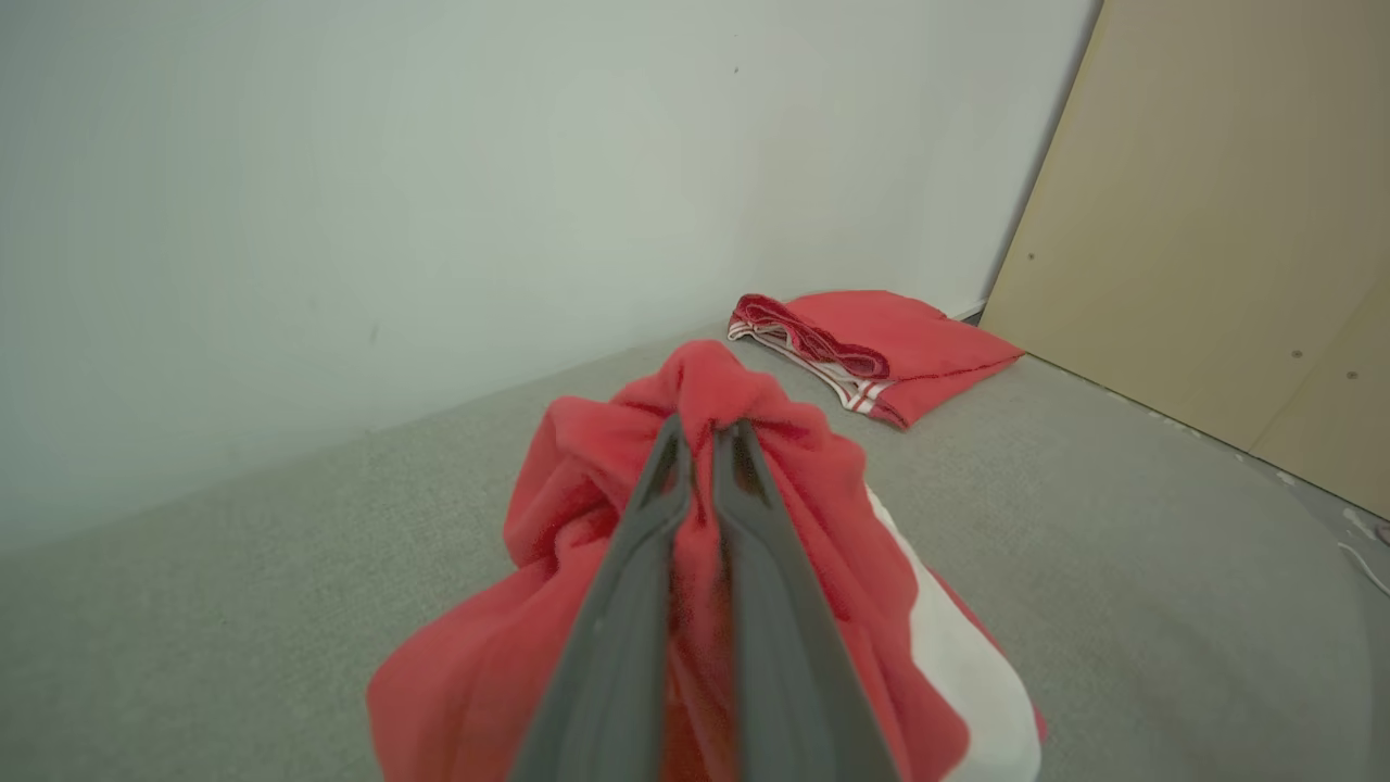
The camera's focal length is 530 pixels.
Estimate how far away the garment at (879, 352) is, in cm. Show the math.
Real size ~ 17.7 cm
Edges: (754, 294), (962, 391)
Apparent size = sqrt((962 - 754)**2 + (391 - 294)**2) = 230 px
Distance from the camera = focal length * real size / apparent size = 530 * 17.7 / 230 = 40.8 cm
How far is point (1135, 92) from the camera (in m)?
0.865
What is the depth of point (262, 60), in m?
0.306
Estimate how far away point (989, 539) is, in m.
0.281
